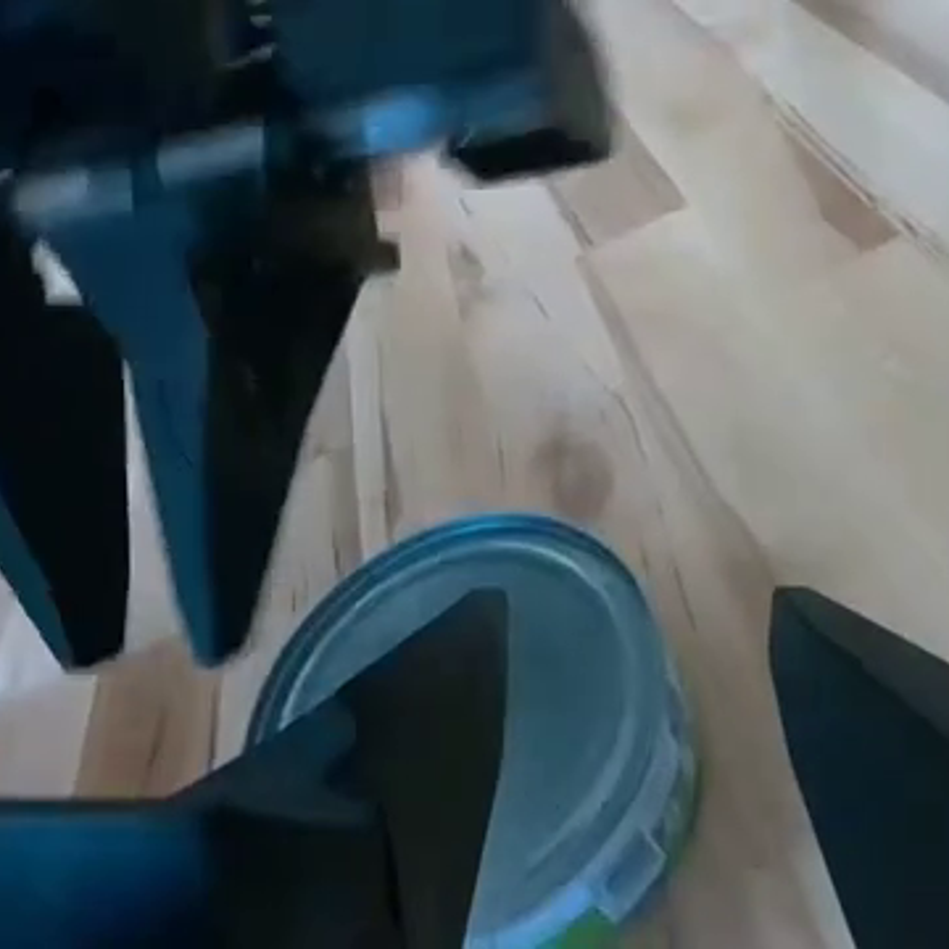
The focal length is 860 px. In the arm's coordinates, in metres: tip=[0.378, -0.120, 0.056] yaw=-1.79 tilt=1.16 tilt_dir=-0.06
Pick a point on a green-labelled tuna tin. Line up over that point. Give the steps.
Green-labelled tuna tin: pixel (594, 807)
Spot straight below the gripper: (762, 832)
Gap right in the picture: about -0.025 m
Gap up in the picture: about 0.000 m
Picture right, in the arm's axes = (cos(yaw), sin(yaw)) = (cos(-1.79), sin(-1.79)) = (-0.217, -0.976)
Picture up, in the arm's axes = (-sin(yaw), cos(yaw)) = (0.976, -0.217)
Move = gap right * picture right + gap up * picture up = -0.025 * (-0.217, -0.976) + 0.000 * (0.976, -0.217) = (0.005, 0.024) m
Target = tip + move = (0.378, -0.120) + (0.005, 0.024) = (0.383, -0.096) m
Distance to move = sqrt(0.005^2 + 0.024^2) = 0.025 m
Lined up before the move (within 0.02 m)? 0.025 >= 0.02, so no
